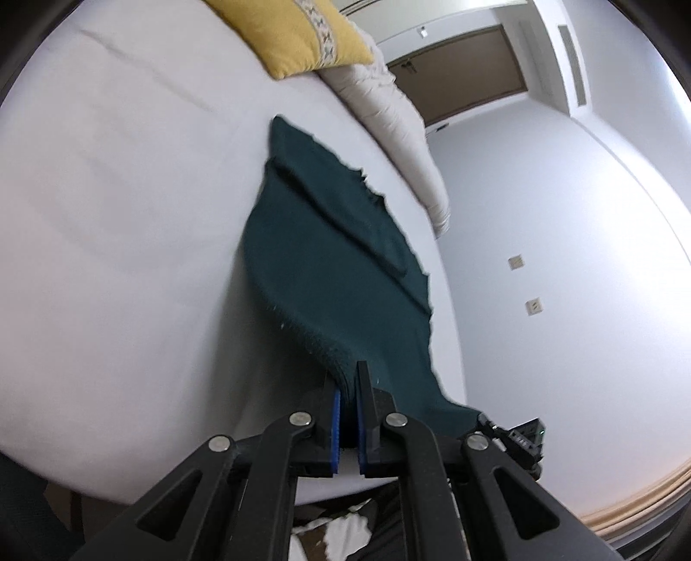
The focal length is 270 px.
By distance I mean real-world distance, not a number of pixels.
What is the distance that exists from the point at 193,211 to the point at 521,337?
1552mm

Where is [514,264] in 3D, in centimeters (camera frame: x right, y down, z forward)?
(106.1, -20.2, 141.3)

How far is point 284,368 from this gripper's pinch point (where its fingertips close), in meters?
0.132

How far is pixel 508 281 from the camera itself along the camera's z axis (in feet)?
4.600

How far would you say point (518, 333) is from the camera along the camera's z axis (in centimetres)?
125.2

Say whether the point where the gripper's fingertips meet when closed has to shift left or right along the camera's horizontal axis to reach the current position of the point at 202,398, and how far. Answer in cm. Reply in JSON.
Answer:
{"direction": "left", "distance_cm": 10.6}

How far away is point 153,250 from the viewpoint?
0.559ft

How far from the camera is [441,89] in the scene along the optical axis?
2.033 meters

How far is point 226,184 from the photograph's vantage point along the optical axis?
0.257m

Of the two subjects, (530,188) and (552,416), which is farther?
(530,188)

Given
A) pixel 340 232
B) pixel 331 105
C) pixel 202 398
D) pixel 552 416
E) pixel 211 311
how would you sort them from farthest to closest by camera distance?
pixel 552 416
pixel 331 105
pixel 340 232
pixel 211 311
pixel 202 398

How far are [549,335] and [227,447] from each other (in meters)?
1.581

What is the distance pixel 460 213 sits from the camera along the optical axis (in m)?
1.806

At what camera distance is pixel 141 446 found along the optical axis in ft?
0.372

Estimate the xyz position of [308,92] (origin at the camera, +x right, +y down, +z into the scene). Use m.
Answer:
(-0.096, -0.531, 0.535)

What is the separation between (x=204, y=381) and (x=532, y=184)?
2.226 m

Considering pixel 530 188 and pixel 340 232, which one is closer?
pixel 340 232

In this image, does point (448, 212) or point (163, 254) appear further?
point (448, 212)

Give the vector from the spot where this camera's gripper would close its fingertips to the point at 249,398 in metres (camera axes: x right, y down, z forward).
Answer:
(-0.080, 0.050, 0.070)

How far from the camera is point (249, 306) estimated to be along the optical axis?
0.776 ft

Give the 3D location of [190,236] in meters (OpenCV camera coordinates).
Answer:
(-0.139, -0.054, 0.205)

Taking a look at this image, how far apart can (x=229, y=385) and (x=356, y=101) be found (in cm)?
92.9

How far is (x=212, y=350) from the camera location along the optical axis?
192mm

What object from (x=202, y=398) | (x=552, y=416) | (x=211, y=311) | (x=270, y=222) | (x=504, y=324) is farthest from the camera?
(x=504, y=324)

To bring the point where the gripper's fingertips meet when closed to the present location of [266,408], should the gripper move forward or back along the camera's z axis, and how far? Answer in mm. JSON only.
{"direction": "forward", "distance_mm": 80}

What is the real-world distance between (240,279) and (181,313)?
0.234ft

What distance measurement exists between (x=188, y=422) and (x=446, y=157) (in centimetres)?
269.8
